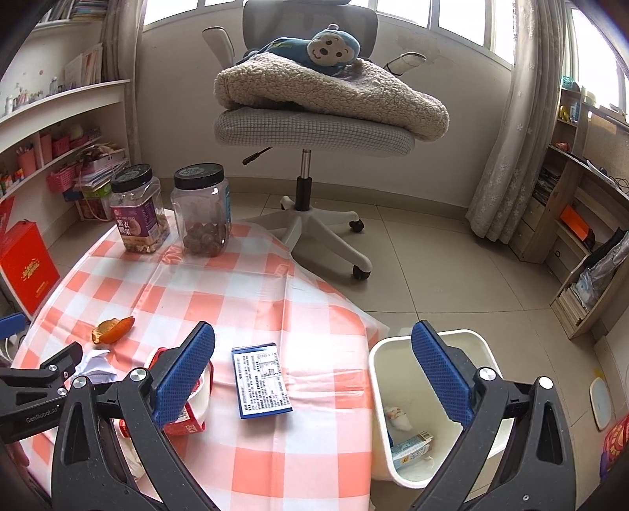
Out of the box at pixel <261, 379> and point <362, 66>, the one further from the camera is point <362, 66>.
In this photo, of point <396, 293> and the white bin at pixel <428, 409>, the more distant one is point <396, 293>.
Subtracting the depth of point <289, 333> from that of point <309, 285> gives 0.089 m.
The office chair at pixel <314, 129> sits 0.417 m from the camera.
